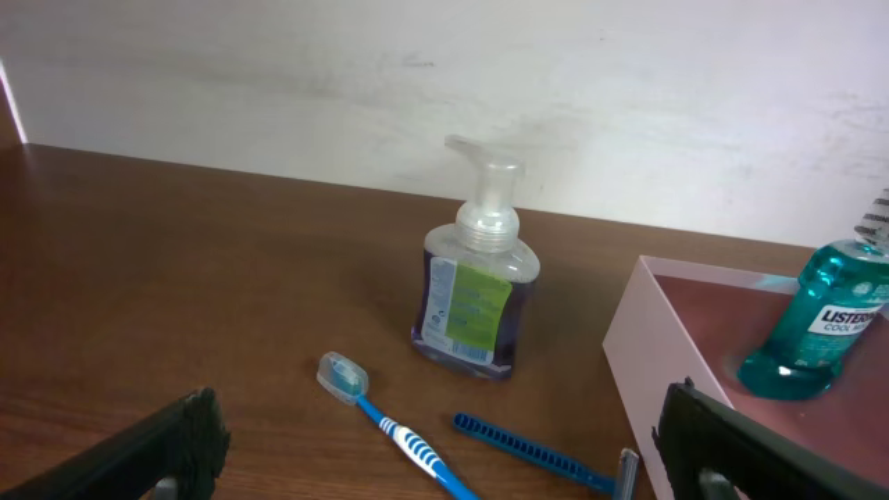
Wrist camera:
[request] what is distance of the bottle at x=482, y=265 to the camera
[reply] That's 29 cm.
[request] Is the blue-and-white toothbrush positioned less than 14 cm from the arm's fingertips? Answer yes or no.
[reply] no
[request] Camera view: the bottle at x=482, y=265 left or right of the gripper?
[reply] Right, judging by the image.
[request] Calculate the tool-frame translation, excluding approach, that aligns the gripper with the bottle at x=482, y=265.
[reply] It's 2 cm right and 6 cm down in the gripper's frame.
